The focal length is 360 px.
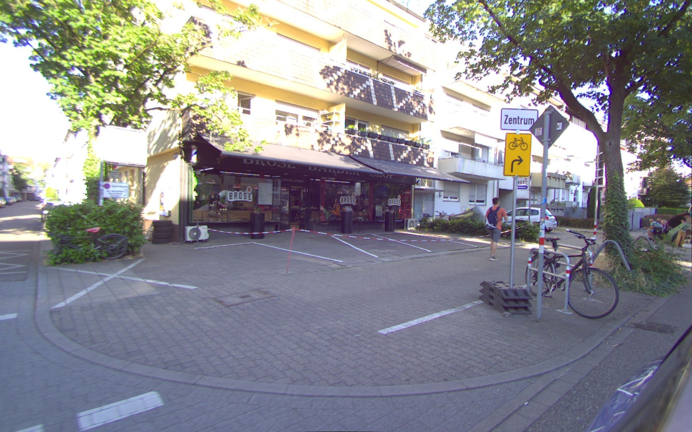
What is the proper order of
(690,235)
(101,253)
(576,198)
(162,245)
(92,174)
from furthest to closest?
(576,198), (690,235), (162,245), (92,174), (101,253)

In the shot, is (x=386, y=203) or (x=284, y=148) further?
(x=386, y=203)

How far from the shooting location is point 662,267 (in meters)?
7.79

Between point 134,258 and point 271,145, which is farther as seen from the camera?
point 271,145

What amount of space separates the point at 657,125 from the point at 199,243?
2257 cm

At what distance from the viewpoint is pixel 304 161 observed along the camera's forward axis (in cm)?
1159

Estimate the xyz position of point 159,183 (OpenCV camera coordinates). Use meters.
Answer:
(-7.56, -1.13, 14.83)

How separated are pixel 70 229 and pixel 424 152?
15862mm

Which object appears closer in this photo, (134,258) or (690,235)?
(134,258)

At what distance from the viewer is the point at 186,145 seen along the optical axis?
40.9 ft

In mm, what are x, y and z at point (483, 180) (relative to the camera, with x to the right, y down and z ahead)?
(10468, -2214, 26378)

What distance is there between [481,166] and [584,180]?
26095mm

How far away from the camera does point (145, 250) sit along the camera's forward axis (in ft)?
35.3

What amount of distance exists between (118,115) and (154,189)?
249 inches

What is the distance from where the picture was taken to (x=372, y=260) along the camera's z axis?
893 cm

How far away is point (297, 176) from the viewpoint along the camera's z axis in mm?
16529

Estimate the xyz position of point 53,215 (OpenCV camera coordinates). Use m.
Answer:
(-6.66, 0.07, 8.28)

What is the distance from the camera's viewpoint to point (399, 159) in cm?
1811

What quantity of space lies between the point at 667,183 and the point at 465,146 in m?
56.2

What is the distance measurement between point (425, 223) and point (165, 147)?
1347 cm

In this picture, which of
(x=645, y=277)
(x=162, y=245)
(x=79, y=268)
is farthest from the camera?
(x=162, y=245)

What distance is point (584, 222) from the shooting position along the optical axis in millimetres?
28539

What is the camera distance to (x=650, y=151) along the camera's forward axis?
703 inches
